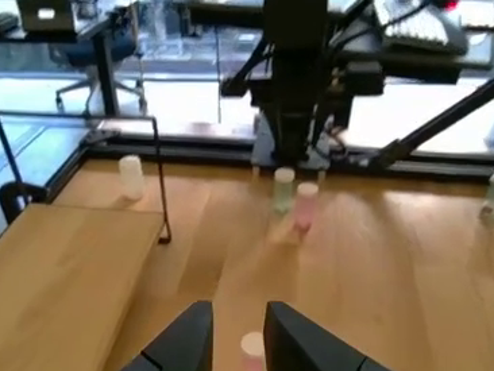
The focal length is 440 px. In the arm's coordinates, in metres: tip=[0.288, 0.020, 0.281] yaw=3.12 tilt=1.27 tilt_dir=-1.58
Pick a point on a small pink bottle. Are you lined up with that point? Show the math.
Small pink bottle: pixel (251, 363)
Spot straight below the gripper: below the picture
Error right in the picture ≈ 0.029 m
Error up in the picture ≈ 0.176 m
Picture right, in the arm's axes = (cos(yaw), sin(yaw)) = (cos(3.12), sin(3.12)) = (-1.000, 0.022)
Picture up, in the arm's axes = (-sin(yaw), cos(yaw)) = (-0.022, -1.000)
Move = error right × picture right + error up × picture up = 0.029 × (-1.000, 0.022) + 0.176 × (-0.022, -1.000) = (-0.033, -0.175) m
New position = tip + move = (0.288, 0.020) + (-0.033, -0.175) = (0.255, -0.155) m
Length of the move = √((-0.033)² + (-0.175)²) = 0.178 m
Lined up (within 0.02 m)? 0.178 ≥ 0.02, so no
